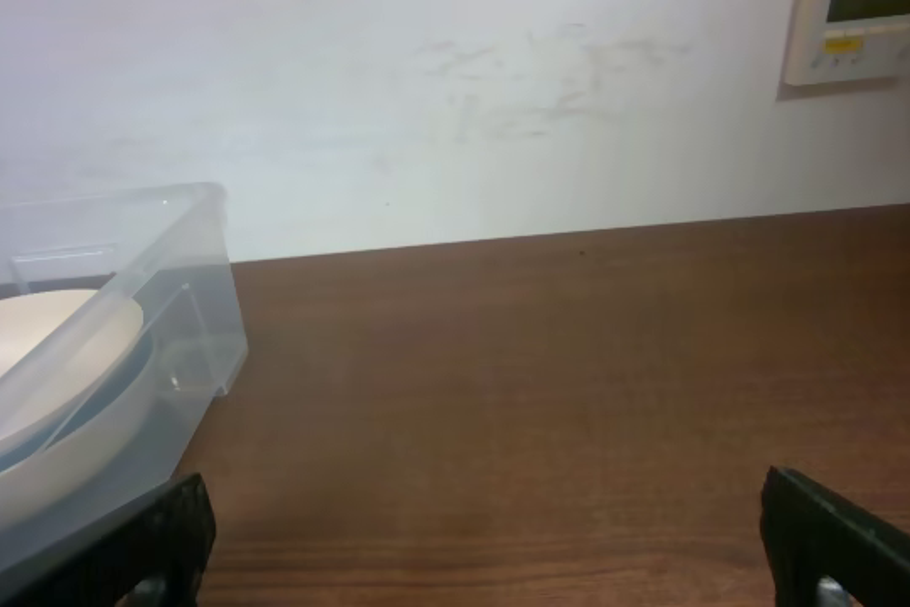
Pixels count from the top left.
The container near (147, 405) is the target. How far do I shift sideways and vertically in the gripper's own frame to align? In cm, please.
18.9 left and 11.3 down
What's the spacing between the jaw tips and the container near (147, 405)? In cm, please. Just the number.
28.9
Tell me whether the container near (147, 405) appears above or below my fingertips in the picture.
above
